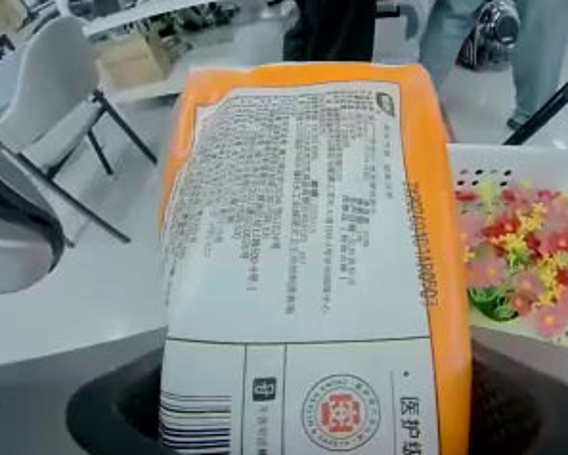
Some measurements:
Prompt: How far back from the lens is the spot at pixel column 142, row 216? Answer in feet.
Response: 4.0

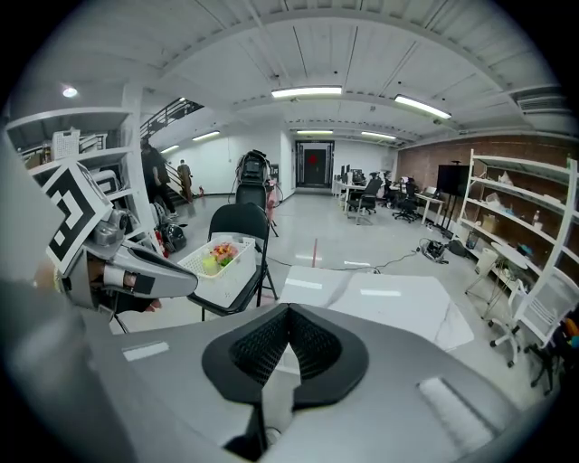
Prompt: How far back from the lens is the spot at pixel column 362, row 299? Answer in feet.
Response: 1.9

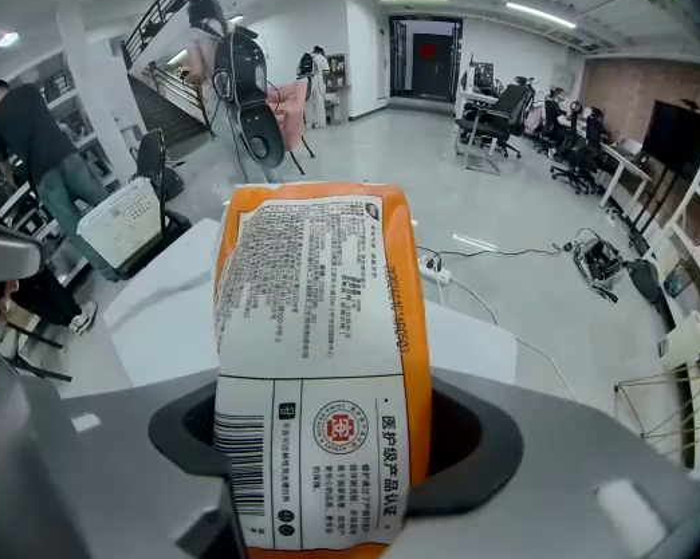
Prompt: How far back from the lens is the spot at pixel column 389, row 133? Answer in feet.
Response: 8.6

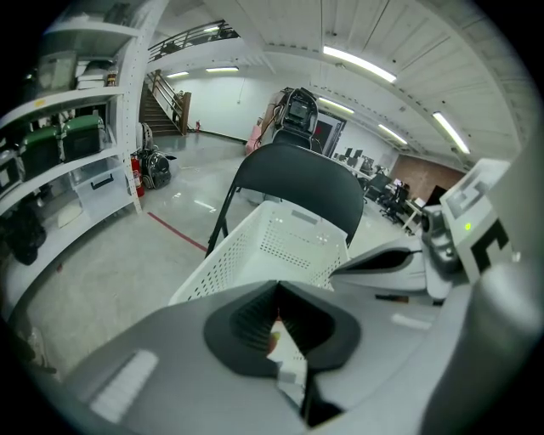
Prompt: How far back from the lens is the spot at pixel column 175, row 139? Answer in feet.
Response: 8.1

